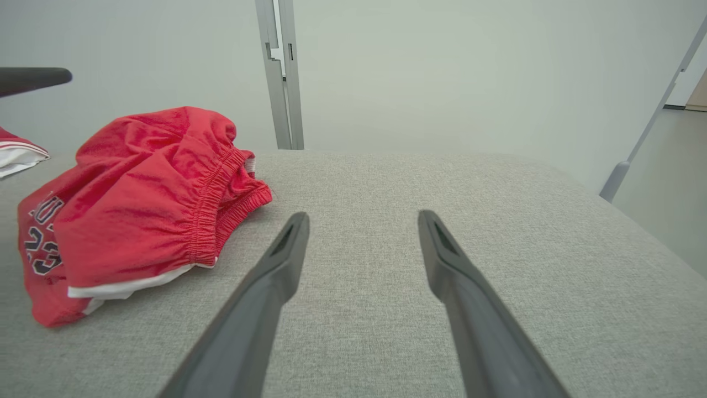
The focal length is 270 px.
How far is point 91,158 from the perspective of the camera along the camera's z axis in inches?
8.82

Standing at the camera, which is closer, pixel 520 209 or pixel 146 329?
pixel 146 329

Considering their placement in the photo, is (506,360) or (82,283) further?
(82,283)

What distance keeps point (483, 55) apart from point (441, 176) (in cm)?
43.7

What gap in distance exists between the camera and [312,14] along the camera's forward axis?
595 millimetres

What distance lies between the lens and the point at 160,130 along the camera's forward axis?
25.5 centimetres

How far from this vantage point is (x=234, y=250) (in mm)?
247

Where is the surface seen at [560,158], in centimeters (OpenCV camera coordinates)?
(59.8, -11.6, 77.9)

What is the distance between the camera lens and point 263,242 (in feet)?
0.84

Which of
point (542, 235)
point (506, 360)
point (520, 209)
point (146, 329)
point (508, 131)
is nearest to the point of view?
point (506, 360)

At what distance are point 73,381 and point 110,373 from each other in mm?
22

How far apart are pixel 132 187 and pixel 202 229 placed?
58mm

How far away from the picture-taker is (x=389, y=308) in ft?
0.68

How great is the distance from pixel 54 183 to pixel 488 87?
793 millimetres

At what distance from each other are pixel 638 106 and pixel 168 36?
46.85 inches

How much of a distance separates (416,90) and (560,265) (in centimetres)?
54.5

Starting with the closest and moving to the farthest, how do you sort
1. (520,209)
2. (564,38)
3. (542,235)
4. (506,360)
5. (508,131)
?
(506,360) → (542,235) → (520,209) → (564,38) → (508,131)

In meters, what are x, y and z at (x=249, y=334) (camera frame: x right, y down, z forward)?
(-0.025, 0.032, 0.064)

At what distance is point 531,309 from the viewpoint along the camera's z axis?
21.1cm

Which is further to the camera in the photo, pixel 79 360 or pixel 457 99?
pixel 457 99

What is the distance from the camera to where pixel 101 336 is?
0.595 ft

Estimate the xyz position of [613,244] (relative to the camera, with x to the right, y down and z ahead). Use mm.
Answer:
(274, 49, 279)

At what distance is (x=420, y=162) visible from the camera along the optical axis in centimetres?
42.9
